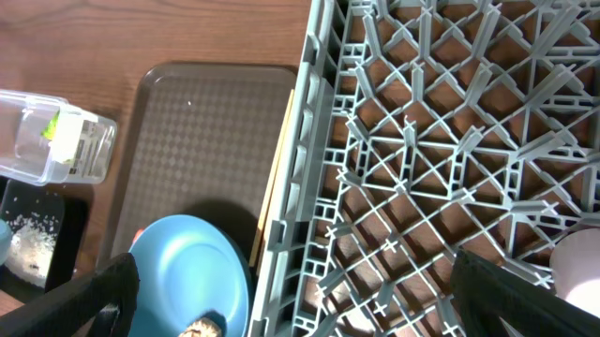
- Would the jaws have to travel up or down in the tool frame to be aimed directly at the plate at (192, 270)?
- Down
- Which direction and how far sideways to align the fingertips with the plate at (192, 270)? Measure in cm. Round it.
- 15 cm left
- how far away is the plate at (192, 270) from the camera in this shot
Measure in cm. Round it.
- Approximately 42 cm
